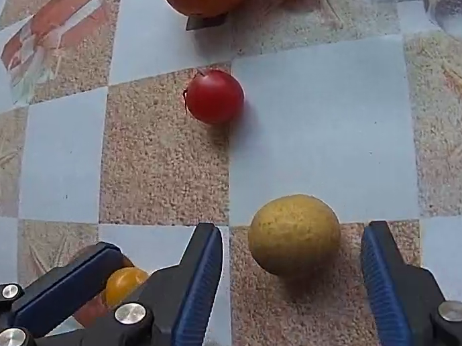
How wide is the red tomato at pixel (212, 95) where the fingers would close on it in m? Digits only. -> 0.021
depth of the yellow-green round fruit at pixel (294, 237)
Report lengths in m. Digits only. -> 0.113
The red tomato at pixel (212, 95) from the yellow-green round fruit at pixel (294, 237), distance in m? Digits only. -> 0.058
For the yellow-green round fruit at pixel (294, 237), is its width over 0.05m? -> no
